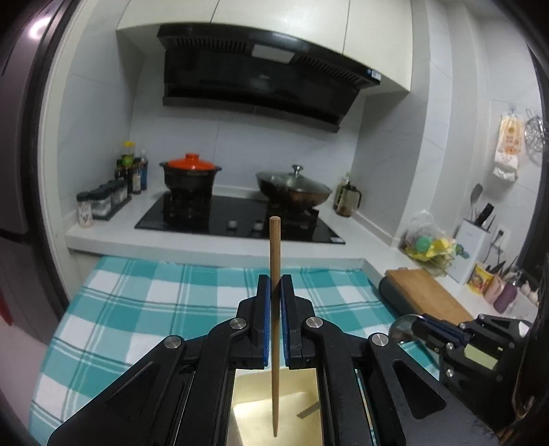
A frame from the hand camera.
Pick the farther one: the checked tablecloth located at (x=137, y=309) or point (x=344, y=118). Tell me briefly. Point (x=344, y=118), I'd say.
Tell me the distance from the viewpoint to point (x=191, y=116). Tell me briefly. 888 mm.
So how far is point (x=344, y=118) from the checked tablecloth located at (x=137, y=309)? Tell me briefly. Around 1268 mm.
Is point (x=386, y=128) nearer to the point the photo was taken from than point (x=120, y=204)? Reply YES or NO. NO
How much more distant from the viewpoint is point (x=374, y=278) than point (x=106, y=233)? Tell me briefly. Around 121 mm deeper.
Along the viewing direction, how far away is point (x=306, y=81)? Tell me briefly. Depth: 762 mm.
